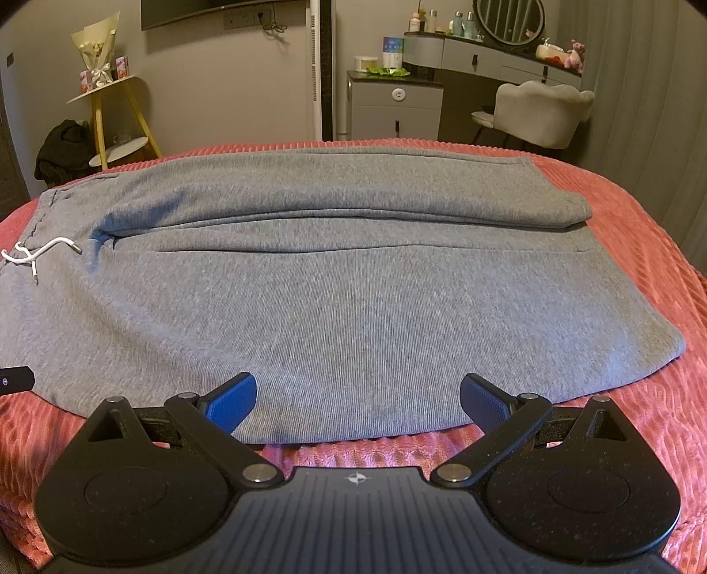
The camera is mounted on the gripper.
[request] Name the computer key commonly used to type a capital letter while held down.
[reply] The Shift key
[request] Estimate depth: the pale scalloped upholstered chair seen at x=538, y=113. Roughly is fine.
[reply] 123 centimetres
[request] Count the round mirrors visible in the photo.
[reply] There is one round mirror.
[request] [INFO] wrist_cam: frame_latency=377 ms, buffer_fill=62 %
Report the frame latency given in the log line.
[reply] The frame latency is 377 ms.
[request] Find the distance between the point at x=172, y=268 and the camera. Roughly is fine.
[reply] 27 centimetres
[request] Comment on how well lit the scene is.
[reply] The scene is lit well enough to see the fabric and the furniture clearly.
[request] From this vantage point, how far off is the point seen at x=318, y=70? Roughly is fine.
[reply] 143 centimetres
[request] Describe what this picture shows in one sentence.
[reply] A black gripper is in front of a grey garment with a white drawstring, spread out on a ribbed pinkish-red cover, with a vanity, a pale chair and a small side table in the background.
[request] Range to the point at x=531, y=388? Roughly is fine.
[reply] 20 centimetres
